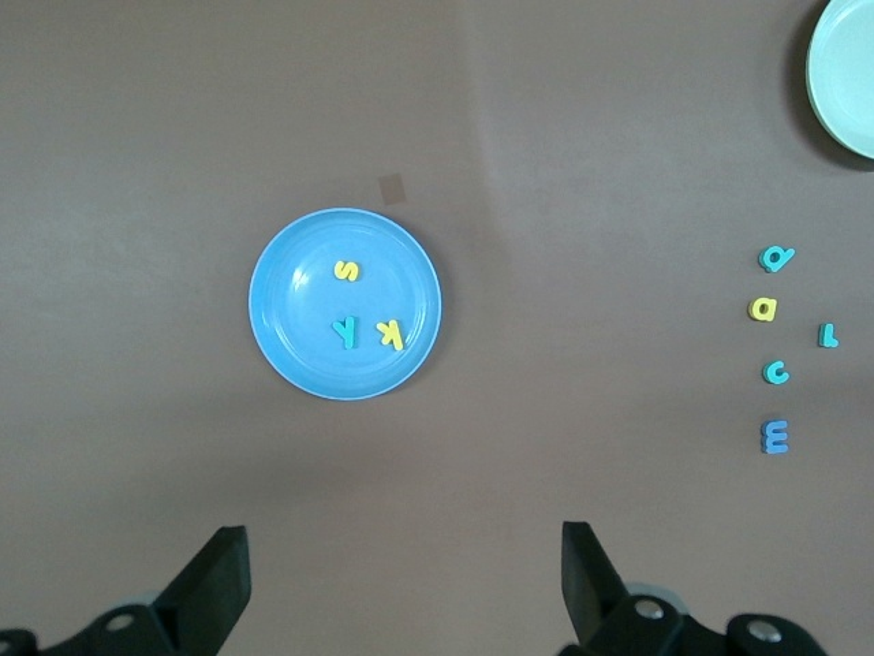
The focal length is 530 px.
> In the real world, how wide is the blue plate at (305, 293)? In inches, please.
Something like 8in.
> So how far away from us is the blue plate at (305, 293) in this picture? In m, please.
Maybe 0.56m.
